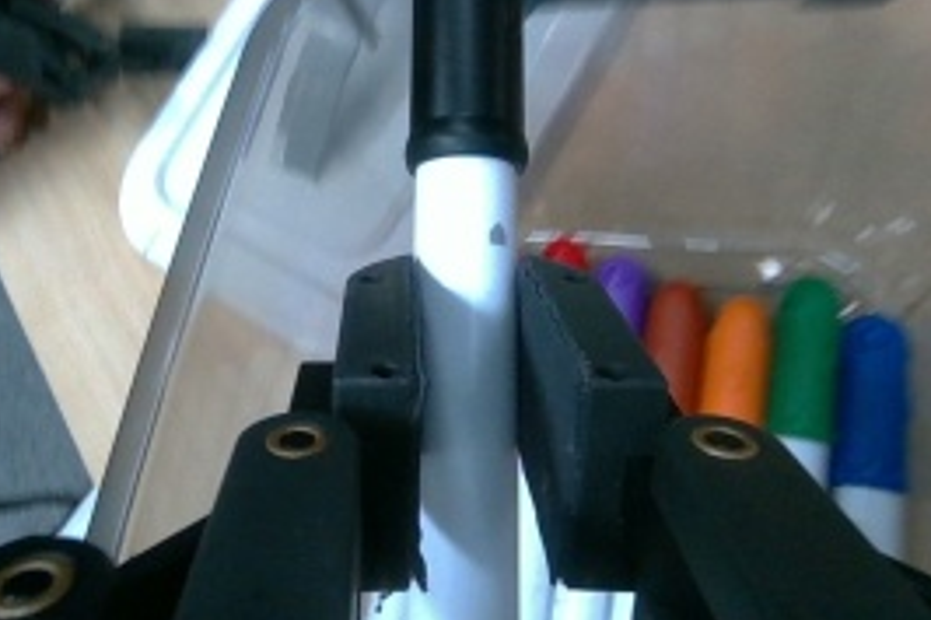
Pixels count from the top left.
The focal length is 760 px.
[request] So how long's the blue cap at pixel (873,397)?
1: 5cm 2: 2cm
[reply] 1
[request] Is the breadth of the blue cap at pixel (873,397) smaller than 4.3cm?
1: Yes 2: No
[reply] 1
